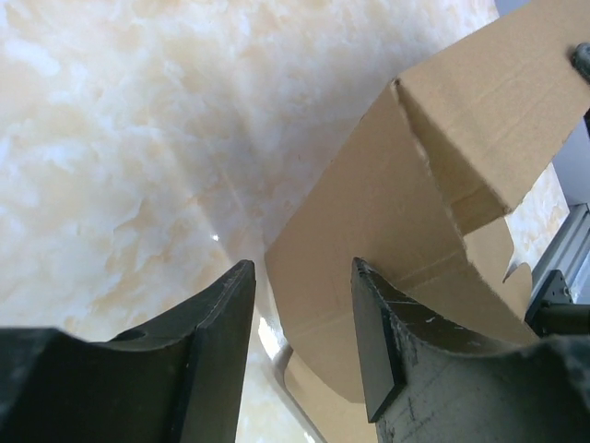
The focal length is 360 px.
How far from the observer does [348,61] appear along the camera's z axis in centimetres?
35.7

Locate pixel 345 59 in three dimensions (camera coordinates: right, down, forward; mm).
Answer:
(45, -161, 354)

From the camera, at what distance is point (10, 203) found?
7.50 inches

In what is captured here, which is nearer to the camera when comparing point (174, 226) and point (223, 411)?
point (223, 411)

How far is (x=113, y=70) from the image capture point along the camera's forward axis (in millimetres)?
229

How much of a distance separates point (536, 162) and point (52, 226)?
23.7cm

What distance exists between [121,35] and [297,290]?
20.3 centimetres

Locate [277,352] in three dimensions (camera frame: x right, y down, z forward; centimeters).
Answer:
(-1.7, 9.7, 26.9)

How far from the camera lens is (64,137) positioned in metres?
0.21

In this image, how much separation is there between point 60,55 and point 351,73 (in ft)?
0.81

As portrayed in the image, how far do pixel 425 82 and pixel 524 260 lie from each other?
0.49 metres

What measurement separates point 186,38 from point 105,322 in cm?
20.2

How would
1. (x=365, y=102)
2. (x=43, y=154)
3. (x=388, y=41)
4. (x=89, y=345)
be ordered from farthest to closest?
(x=388, y=41) → (x=365, y=102) → (x=43, y=154) → (x=89, y=345)

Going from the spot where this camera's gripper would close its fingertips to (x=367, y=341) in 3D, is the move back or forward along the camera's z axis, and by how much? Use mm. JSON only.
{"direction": "back", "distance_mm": 38}

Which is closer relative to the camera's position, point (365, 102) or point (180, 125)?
point (180, 125)

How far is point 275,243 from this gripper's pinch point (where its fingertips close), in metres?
0.10

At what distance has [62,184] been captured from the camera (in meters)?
0.20

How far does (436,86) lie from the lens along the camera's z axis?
0.13 metres

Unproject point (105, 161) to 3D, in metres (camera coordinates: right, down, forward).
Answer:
(-0.119, -0.037, 0.220)

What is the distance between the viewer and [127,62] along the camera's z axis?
0.23 m

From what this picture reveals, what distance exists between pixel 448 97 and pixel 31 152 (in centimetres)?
21.5

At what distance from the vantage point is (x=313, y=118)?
321mm

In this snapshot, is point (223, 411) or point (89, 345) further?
point (223, 411)

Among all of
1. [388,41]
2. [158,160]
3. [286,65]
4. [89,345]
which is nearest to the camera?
[89,345]

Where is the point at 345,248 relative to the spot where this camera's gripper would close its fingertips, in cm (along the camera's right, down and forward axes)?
(2.1, -0.6, 2.5)

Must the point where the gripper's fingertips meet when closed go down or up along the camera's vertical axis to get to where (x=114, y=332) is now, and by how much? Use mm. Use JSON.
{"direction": "down", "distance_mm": 46}

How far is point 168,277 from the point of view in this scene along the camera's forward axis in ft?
0.76
